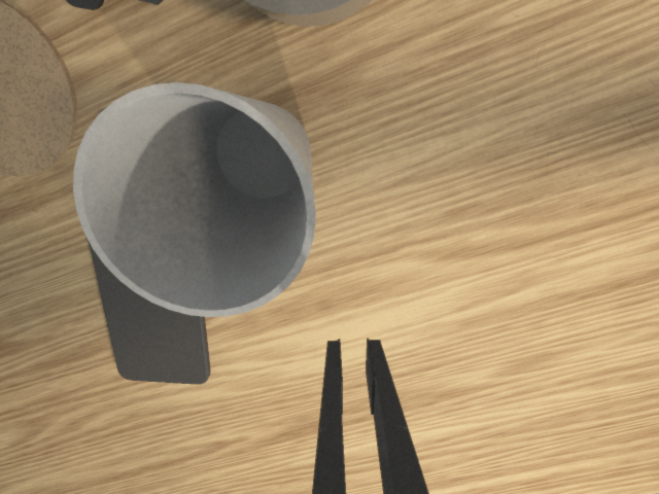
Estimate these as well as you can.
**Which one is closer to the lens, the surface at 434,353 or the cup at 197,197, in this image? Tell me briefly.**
The cup at 197,197.

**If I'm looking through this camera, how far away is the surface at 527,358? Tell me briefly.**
29.1cm, roughly.

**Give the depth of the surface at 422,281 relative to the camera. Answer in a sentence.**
Its depth is about 27.2cm.

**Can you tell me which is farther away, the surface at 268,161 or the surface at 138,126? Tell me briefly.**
The surface at 268,161.

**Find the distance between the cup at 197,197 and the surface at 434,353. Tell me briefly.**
About 19.6cm, straight-line.

